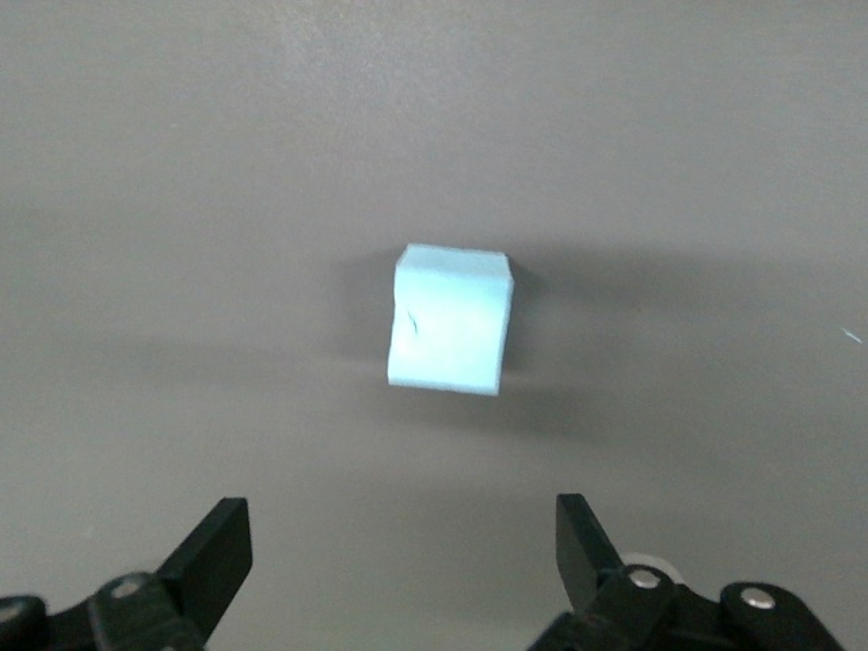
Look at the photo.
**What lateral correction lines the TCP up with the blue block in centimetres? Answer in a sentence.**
The lateral offset of the blue block from the gripper fingertips is 1.8 cm to the right.

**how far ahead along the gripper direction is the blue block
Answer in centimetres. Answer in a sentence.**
In the pointing direction, the distance still to close between the jaws and the blue block is 9.8 cm.

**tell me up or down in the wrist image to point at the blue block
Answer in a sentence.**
For the jaws to point directly at the blue block, the camera frame direction is up.

